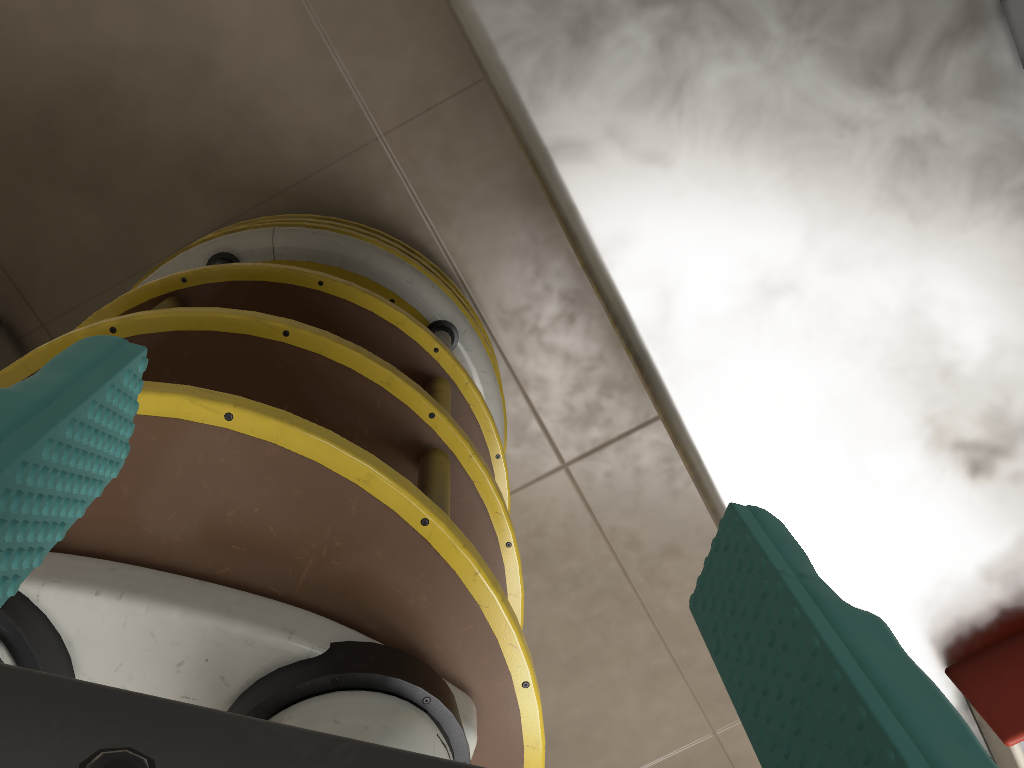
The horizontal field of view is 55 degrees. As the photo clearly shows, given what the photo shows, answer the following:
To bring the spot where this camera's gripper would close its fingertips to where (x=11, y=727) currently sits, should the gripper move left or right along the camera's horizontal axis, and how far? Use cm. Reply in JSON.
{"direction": "left", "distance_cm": 1.8}

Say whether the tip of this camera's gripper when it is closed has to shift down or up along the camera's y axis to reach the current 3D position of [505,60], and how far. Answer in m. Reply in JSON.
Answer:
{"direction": "up", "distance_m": 0.224}

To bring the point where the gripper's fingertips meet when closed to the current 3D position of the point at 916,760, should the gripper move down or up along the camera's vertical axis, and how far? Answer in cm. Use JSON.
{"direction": "down", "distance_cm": 2.6}

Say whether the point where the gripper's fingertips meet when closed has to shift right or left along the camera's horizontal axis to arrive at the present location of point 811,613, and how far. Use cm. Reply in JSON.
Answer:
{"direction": "right", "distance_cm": 6.0}

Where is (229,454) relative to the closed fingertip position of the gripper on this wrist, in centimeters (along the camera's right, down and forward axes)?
(-16.9, 2.7, 45.0)

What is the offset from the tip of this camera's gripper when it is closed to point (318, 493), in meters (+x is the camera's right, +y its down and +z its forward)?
(-0.113, 0.054, 0.462)

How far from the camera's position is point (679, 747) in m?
1.790

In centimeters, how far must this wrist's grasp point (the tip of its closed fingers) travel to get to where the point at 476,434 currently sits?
94.0

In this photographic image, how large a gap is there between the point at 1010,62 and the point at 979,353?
0.197 m

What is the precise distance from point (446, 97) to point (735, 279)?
34.69 inches

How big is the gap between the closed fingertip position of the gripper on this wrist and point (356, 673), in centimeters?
46.5

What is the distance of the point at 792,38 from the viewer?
0.624 m

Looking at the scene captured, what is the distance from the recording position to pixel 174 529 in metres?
0.647

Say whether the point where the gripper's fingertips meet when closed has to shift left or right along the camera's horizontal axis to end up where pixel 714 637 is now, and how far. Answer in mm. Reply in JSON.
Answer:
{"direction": "right", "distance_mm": 52}

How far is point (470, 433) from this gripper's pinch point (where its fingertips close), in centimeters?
93.9

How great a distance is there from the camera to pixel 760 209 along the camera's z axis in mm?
655

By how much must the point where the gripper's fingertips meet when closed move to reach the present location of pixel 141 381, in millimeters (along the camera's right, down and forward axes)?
(-51, -19, -12)

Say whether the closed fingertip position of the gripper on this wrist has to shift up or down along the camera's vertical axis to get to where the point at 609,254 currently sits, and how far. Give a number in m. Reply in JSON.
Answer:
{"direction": "up", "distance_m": 0.106}

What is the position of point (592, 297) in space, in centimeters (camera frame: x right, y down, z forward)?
(12.7, -13.6, 153.6)

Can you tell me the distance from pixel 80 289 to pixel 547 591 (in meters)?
0.898
